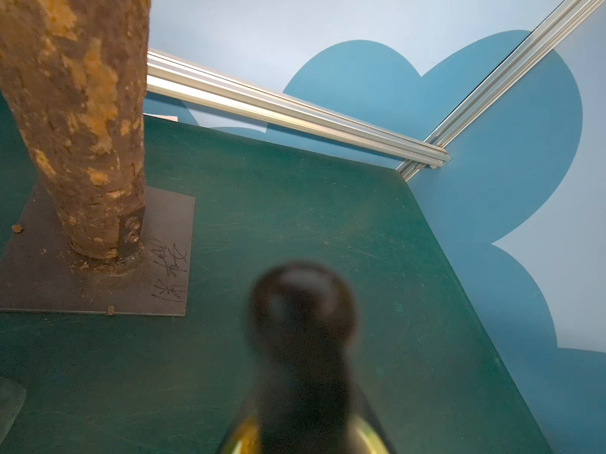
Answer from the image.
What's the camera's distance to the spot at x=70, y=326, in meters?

Approximately 0.201 meters

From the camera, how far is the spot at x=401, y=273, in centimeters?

Approximately 45.2 centimeters

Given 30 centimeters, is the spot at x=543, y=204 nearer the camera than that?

No

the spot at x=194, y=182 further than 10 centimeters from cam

Yes

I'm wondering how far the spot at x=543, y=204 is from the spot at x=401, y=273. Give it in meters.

Approximately 0.290 meters

